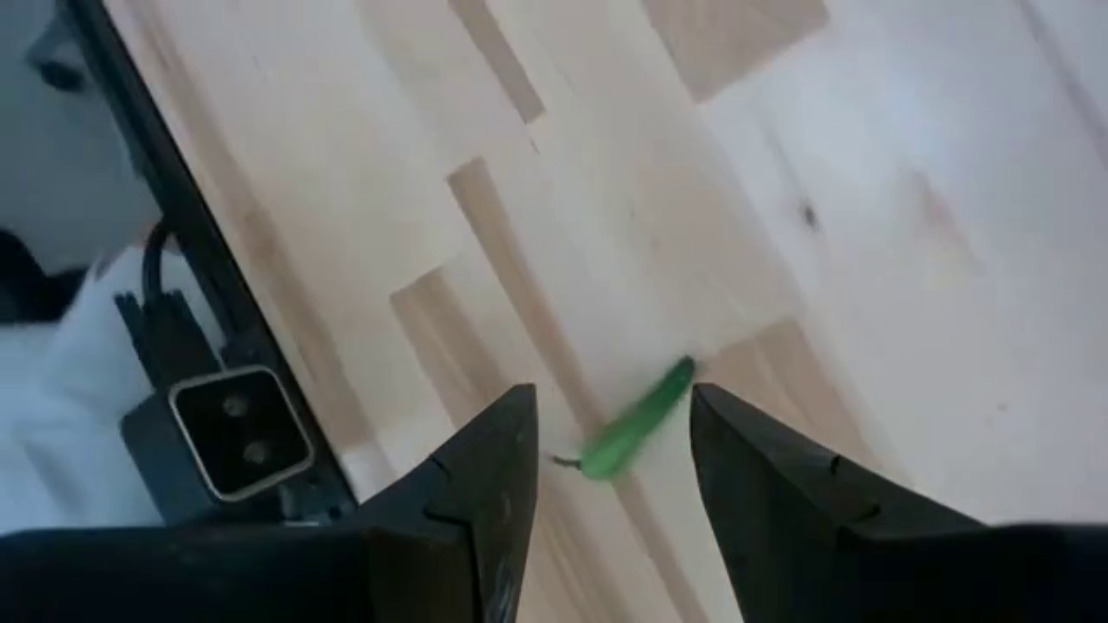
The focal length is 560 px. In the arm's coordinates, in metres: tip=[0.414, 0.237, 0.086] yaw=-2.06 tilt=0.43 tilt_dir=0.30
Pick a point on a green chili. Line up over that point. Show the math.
Green chili: at (632, 424)
Where the gripper would land: (671, 359)
Gap right in the image: about -0.012 m
Gap up in the image: about -0.022 m
Image right, in the arm's axes = (cos(yaw), sin(yaw)) = (cos(-2.06), sin(-2.06)) = (-0.470, -0.883)
Image up, in the arm's axes = (-sin(yaw), cos(yaw)) = (0.883, -0.470)
Move = gap right * image right + gap up * image up = -0.012 * (-0.470, -0.883) + (-0.022) * (0.883, -0.470) = (-0.014, 0.021) m
Target = tip + move = (0.414, 0.237) + (-0.014, 0.021) = (0.400, 0.258) m
Distance to move = sqrt((-0.014)^2 + 0.021^2) = 0.025 m
Lined up before moving (within 0.02 m)? 0.025 >= 0.02, so no
